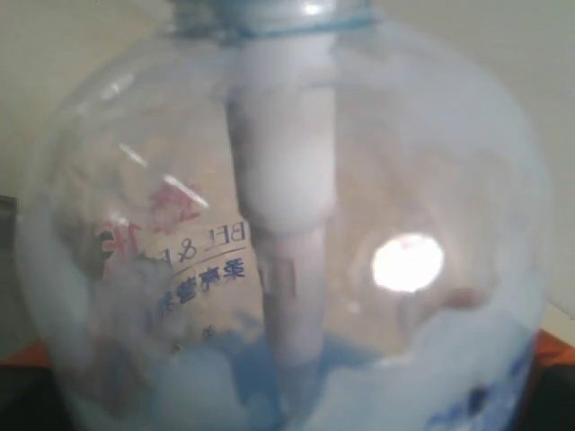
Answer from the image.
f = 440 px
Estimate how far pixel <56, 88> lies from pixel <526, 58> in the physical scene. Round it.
0.38 m
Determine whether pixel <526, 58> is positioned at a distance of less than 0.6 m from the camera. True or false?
True
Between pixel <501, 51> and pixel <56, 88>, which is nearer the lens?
Pixel <501, 51>
